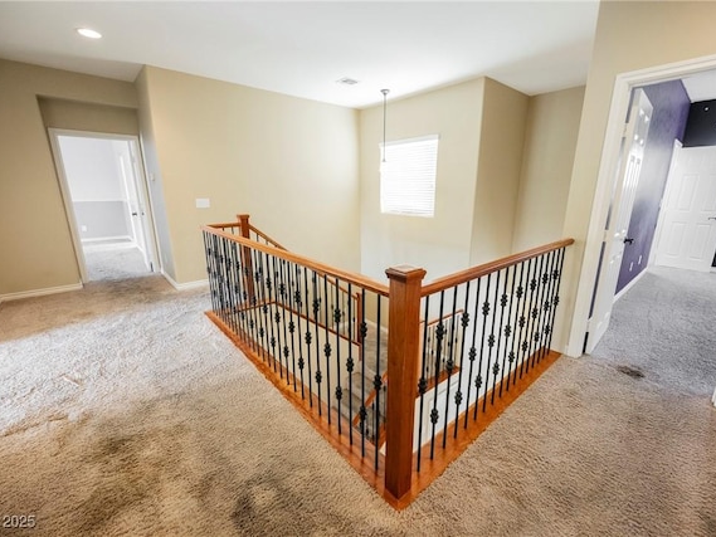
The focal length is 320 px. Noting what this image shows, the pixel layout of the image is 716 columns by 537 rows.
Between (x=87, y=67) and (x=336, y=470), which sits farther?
(x=87, y=67)

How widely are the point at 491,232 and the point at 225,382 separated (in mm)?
3838

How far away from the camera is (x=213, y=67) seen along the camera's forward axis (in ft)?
11.8

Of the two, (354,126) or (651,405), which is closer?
(651,405)

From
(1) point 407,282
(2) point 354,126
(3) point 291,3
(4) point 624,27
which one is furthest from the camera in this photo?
(2) point 354,126

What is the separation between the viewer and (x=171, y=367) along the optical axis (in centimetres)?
246

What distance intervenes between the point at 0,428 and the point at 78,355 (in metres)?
0.83

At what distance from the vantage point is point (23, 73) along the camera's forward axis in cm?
354

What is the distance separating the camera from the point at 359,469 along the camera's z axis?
156 centimetres

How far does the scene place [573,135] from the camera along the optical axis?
158 inches

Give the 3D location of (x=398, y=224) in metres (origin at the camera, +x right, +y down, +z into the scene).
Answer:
(0.68, -0.73, 5.23)

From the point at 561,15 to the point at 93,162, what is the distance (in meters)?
8.80

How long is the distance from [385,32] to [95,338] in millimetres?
3696

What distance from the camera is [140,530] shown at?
1318 mm

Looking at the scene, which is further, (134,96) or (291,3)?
(134,96)

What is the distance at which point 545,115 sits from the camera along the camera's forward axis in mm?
4297

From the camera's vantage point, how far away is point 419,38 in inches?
111

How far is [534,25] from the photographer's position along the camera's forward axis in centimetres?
255

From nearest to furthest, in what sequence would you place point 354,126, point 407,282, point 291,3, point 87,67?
point 407,282 → point 291,3 → point 87,67 → point 354,126

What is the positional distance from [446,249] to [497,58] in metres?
2.32

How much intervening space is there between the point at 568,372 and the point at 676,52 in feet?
6.85

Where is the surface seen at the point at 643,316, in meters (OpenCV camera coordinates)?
(3.04, 0.51, 3.29)

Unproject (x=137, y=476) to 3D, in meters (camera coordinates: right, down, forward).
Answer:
(-1.05, 0.99, 1.56)
